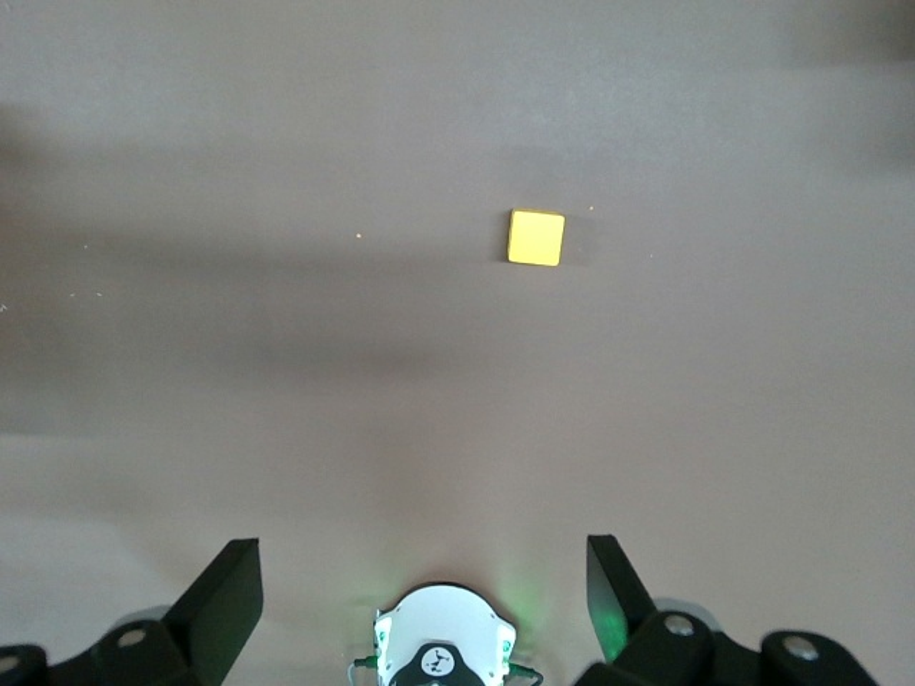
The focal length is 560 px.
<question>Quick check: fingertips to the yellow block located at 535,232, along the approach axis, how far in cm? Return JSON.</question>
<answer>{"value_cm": 39.5}</answer>
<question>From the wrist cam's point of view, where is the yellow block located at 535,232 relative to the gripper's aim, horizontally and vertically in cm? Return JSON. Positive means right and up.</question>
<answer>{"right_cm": 8.8, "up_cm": 12.6}</answer>
